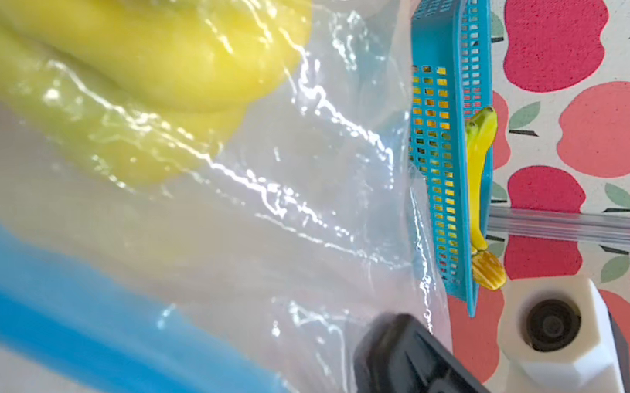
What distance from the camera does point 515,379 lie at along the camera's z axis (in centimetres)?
16.3

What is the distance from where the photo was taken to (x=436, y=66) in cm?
44.8

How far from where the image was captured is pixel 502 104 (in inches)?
31.24

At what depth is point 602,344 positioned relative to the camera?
151 millimetres

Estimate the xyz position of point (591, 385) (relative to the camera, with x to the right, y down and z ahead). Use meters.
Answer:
(0.080, 0.050, 0.152)

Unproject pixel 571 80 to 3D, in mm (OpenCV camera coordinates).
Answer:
(372, -159, 723)

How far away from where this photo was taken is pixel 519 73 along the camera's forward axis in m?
0.743

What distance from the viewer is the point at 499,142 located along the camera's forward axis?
2.808ft

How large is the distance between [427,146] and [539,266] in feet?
1.724

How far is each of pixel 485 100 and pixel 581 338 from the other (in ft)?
1.932

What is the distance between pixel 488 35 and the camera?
647 mm

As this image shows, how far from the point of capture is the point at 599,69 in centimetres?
69.8

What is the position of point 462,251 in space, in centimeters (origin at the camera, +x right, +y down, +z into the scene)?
(15.6, 5.2, 54.8)

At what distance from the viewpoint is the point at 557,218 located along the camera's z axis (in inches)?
36.57
